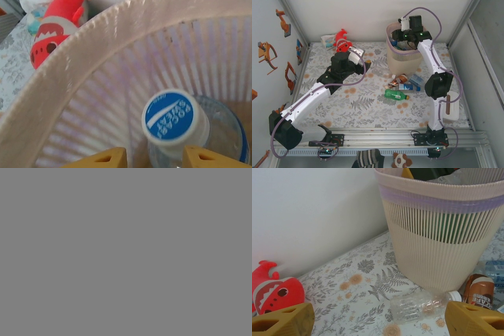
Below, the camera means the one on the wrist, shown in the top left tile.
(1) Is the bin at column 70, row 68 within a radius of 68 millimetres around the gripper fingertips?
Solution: yes
